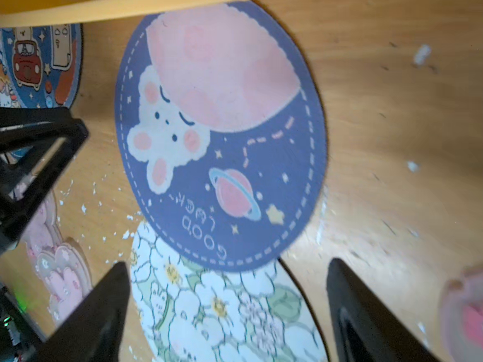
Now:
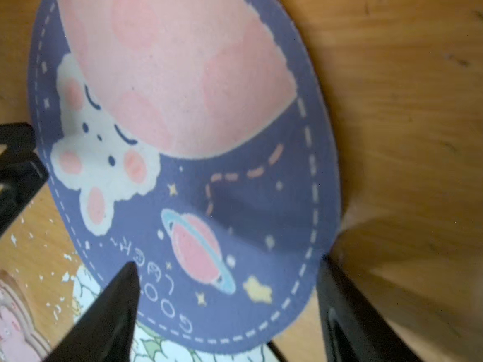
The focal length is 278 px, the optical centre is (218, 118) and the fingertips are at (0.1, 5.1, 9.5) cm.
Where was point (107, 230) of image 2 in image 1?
[166, 189]
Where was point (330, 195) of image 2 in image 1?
[320, 144]
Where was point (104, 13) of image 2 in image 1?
[179, 39]
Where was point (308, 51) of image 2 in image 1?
[305, 62]
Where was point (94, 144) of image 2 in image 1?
[162, 126]
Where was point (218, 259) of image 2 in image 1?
[250, 196]
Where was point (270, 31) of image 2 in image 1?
[284, 51]
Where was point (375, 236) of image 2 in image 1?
[344, 172]
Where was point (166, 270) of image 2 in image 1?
[210, 213]
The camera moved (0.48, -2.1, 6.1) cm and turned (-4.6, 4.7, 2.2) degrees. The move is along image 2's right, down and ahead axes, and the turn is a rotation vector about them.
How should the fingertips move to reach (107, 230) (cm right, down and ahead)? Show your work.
In image 1: (166, 189)
Lens distortion: small
With the camera's turn undone = (166, 189) rotated by (4.6, -4.7, -2.2) degrees = (145, 169)
Shift in y = 169 - 230 = -61 px
Pixels from centre = 169 - 118 = 51 px
Depth = (focal length * move down - pixels from centre * move ahead) / shift = (278 * (-2.1) - 51 * 6.1) / (-61) = (-583.8 - 311.1) / (-61) = -894.9 / (-61) = 14.7 cm
Right of the camera ≈ -5.9 cm
Down from the camera ≈ 5.5 cm
Offset = (right, down, depth) - fingertips = (-5.9, 5.5, 14.7) - (0.1, 5.1, 9.5) = (-6.0, 0.4, 5.2) cm
Would the fingertips close on that exact spot? no
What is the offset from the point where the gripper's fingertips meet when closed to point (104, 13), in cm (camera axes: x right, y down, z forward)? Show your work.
In image 1: (179, 39)
Lens distortion: small
With the camera's turn undone = (179, 39) rotated by (4.6, -4.7, -2.2) degrees = (150, 15)
Shift in x = 150 - 104 = 46 px
Pixels from centre = 150 - 218 = -68 px
Depth = (focal length * move right - pixels from centre * move ahead) / shift = (278 * 0.48 - (-68) * 6.1) / 46 = (133.44 - (-414.8)) / 46 = 548.24 / 46 = 11.9 cm
Right of the camera ≈ -4.9 cm
Down from the camera ≈ -4.2 cm
Offset = (right, down, depth) - fingertips = (-4.9, -4.2, 11.9) - (0.1, 5.1, 9.5) = (-5.0, -9.3, 2.4) cm
Would the fingertips close on that exact spot? no
